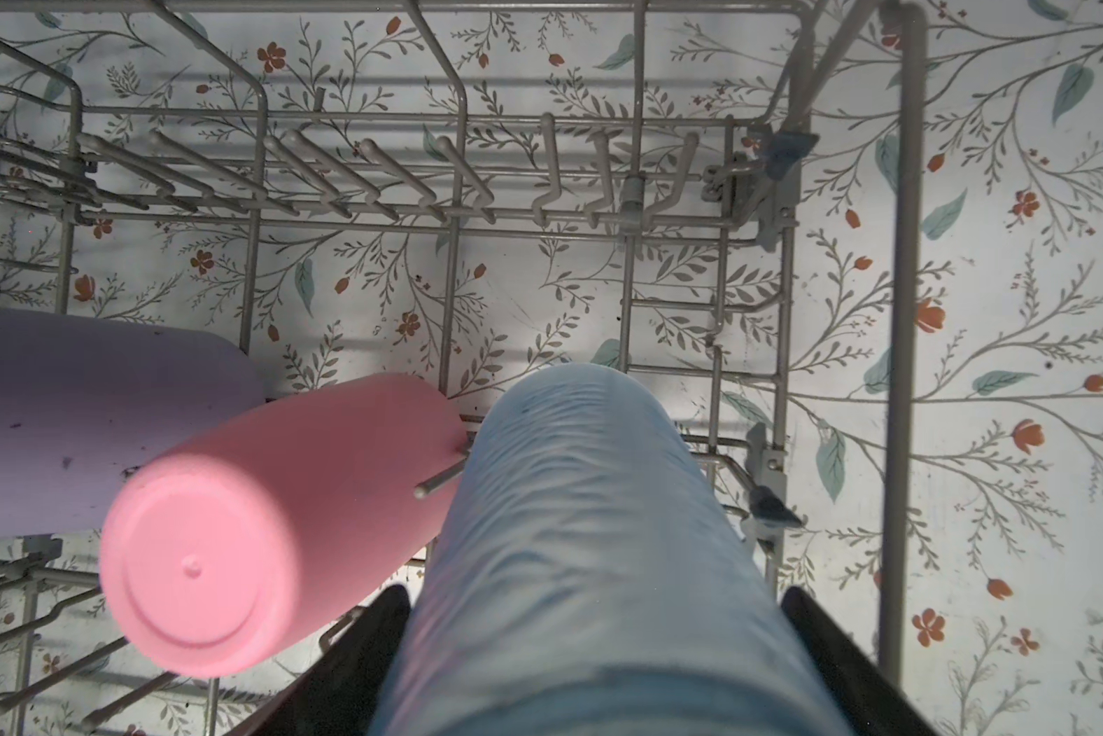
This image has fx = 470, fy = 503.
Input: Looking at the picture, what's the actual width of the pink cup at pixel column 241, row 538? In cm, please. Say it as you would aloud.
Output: six centimetres
